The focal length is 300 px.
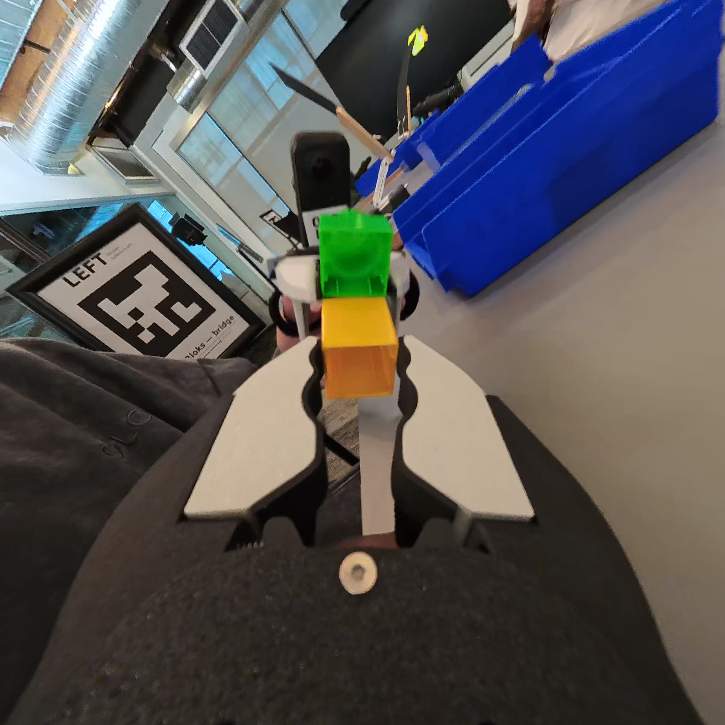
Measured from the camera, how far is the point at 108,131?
381.1 centimetres

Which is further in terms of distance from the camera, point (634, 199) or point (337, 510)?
point (337, 510)

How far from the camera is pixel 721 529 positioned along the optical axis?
0.12 meters

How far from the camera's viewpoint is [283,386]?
9.6 cm

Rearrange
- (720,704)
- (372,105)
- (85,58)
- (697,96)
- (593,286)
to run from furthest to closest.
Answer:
(372,105)
(85,58)
(697,96)
(593,286)
(720,704)

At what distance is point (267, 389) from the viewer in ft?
0.31

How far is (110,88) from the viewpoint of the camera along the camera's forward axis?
103.73 inches

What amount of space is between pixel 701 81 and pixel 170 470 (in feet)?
1.54

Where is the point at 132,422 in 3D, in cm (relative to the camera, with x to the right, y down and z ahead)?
(-24.6, 6.4, 32.6)

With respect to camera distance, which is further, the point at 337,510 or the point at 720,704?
the point at 337,510

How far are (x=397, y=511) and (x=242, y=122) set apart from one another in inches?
219.97

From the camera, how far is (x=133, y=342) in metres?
0.55

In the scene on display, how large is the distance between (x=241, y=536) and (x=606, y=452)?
18.6 centimetres

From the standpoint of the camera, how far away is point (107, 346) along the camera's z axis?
52.7 centimetres

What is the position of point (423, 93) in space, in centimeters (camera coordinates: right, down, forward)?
(62.7, -276.1, 312.6)

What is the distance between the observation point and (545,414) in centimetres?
19.9

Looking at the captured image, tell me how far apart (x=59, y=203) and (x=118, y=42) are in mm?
1358
